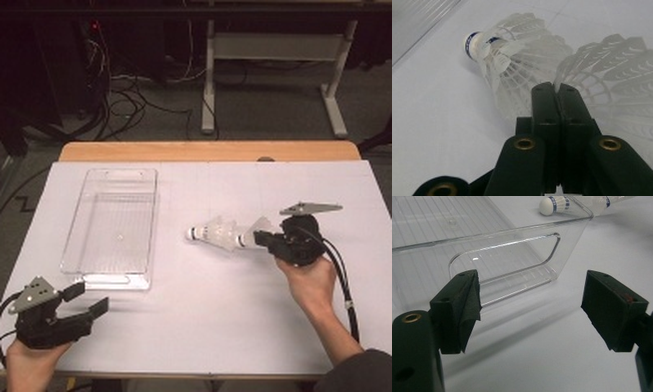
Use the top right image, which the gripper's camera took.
Between the spot at (613, 127) and the spot at (412, 2), the one that lies farther from the camera is the spot at (412, 2).
The distance from the camera to the spot at (547, 122) is 8.3cm.
Looking at the spot at (626, 52) and the spot at (542, 117), the one further back is the spot at (626, 52).
Of the spot at (426, 53) and the spot at (626, 123), the one with the larger depth is the spot at (426, 53).
The actual distance between the spot at (426, 53) and the spot at (626, 52) is close to 20.1cm.
